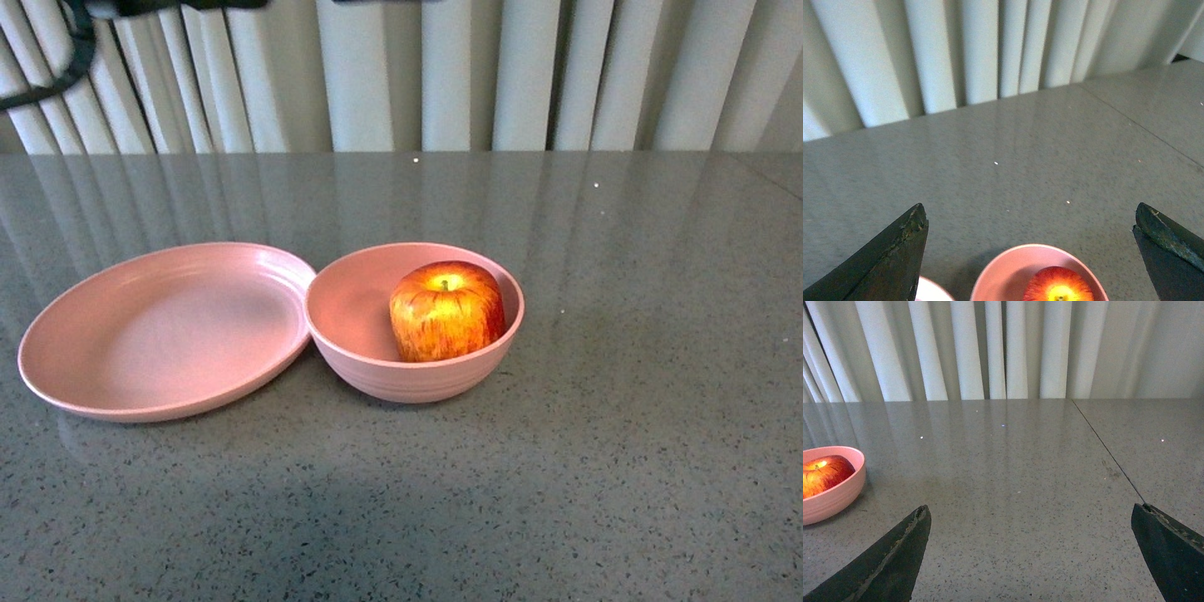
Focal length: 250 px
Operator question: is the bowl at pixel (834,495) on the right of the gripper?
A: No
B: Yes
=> A
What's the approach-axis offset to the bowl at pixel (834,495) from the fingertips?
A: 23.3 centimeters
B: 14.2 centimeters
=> B
